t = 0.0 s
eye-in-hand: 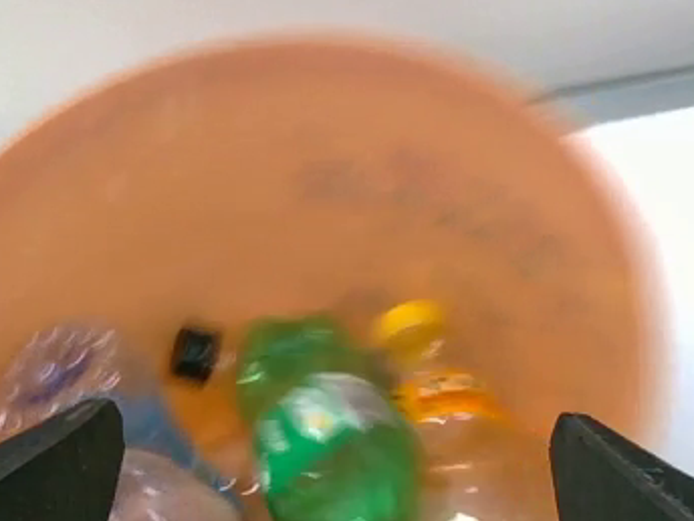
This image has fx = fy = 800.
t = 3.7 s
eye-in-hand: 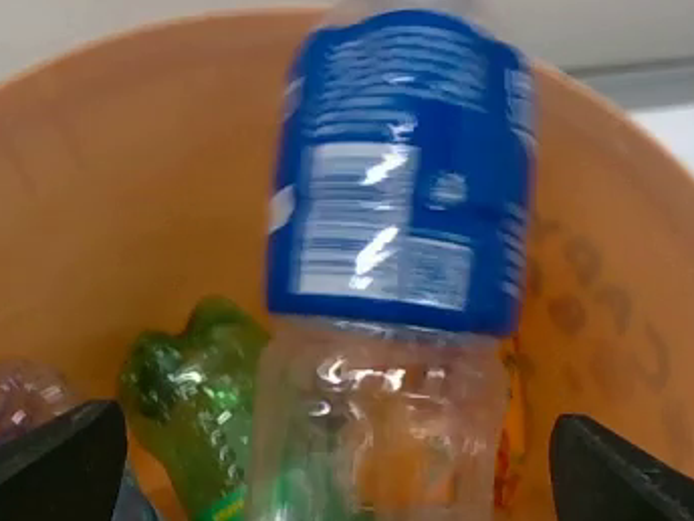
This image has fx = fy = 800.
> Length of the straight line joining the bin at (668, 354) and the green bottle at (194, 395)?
16.6 cm
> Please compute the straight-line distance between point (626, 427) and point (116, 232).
17.8 cm
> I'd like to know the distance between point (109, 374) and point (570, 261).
17.4 cm
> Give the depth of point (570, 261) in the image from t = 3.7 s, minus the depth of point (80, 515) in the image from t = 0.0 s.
12.9 cm
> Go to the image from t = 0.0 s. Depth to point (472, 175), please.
32.1 cm
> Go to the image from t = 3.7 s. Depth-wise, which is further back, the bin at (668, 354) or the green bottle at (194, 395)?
The green bottle
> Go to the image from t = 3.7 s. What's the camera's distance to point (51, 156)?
23.3 cm
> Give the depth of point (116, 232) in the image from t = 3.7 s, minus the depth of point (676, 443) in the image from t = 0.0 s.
-17.3 cm
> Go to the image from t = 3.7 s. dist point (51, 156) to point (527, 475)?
18.5 cm
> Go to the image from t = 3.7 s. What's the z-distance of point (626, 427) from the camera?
24.5 cm
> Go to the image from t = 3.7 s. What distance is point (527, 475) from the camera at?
27.1 cm
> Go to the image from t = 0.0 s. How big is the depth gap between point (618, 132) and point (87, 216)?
26.5 cm
